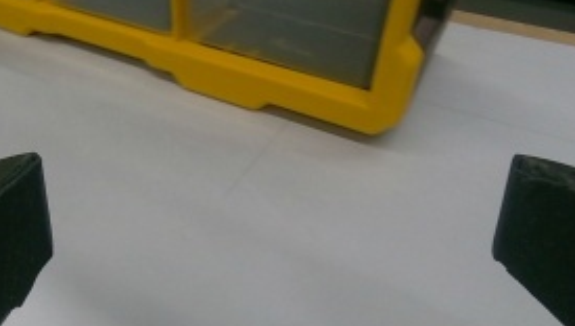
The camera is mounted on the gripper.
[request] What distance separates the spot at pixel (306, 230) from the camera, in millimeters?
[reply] around 194mm
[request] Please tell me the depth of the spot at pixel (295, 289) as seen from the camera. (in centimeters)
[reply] around 17.1cm
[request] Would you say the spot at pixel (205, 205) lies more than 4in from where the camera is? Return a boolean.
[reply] true
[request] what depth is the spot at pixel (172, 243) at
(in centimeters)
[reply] around 18.0cm
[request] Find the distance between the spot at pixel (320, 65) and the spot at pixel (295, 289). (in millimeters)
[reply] around 120mm
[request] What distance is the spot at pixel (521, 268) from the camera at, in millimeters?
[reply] around 91mm
